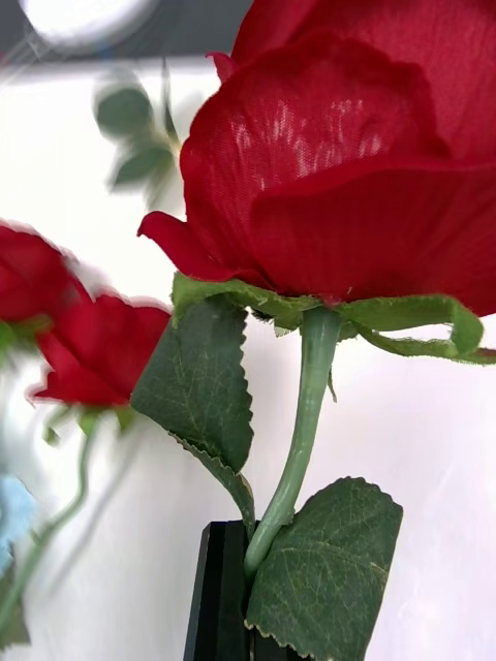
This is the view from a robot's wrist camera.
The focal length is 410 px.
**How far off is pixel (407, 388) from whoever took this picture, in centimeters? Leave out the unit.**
22.6

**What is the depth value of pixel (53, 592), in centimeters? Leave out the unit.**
23.9

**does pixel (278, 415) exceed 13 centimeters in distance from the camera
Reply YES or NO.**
YES

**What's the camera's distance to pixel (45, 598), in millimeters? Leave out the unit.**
239

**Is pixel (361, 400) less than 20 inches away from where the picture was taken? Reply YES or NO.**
YES

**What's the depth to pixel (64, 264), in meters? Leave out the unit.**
0.254

